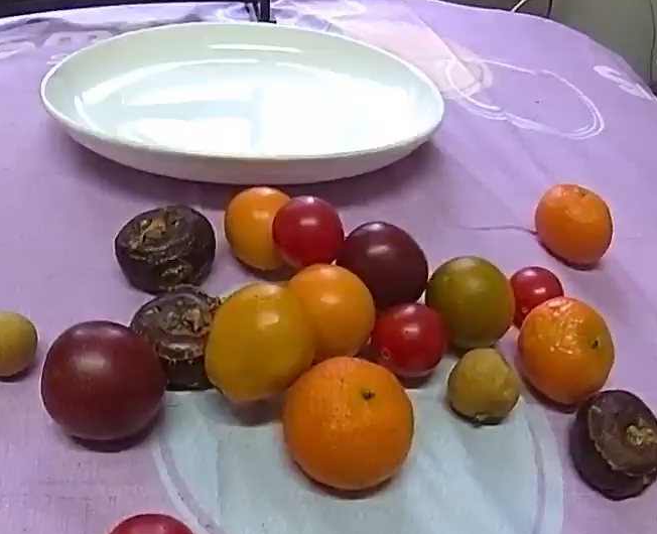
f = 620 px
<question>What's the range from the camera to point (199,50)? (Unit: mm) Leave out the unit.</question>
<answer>468</answer>
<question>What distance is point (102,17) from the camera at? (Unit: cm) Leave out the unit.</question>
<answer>56.5</answer>
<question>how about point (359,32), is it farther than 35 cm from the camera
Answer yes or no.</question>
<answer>yes</answer>
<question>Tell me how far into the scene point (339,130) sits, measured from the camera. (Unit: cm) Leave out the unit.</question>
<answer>39.9</answer>
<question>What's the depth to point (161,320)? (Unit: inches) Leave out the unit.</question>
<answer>8.8</answer>
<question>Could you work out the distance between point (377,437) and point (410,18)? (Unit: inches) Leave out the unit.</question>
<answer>21.6</answer>
